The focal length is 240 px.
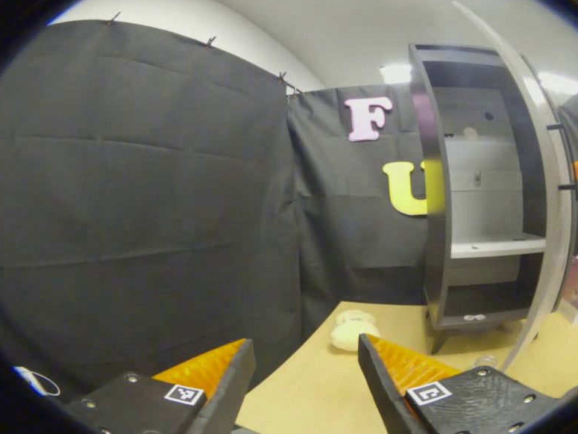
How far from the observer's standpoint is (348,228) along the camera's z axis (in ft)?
3.461

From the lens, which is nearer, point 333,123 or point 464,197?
point 464,197

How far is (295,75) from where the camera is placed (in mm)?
2199

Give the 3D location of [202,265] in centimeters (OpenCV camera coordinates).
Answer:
(-30.0, 18.9, 76.8)

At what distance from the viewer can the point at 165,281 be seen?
2.140 feet

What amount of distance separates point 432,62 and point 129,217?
1005mm

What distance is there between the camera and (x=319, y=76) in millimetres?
2806

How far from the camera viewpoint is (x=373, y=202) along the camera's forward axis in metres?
1.028

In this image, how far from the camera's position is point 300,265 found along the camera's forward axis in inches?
45.06

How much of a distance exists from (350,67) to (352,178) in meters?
2.543

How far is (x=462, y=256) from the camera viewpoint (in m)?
0.407

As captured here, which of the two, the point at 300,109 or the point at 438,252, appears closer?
the point at 438,252

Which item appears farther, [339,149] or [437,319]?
[339,149]

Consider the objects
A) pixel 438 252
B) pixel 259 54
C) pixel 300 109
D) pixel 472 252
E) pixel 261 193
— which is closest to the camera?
pixel 472 252

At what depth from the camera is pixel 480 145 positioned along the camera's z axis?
1.828 ft

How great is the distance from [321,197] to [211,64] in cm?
93.2

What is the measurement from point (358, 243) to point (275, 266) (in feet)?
1.270

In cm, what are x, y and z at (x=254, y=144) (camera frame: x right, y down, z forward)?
(-16.3, -38.2, 105.6)

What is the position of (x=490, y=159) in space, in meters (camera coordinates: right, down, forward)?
(0.649, -0.213, 0.544)

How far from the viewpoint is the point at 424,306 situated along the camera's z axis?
0.763 meters

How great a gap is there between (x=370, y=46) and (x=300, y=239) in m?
2.652

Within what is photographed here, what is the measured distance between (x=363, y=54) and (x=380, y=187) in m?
2.414

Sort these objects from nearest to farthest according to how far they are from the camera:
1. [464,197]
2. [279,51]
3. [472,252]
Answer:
[472,252], [464,197], [279,51]
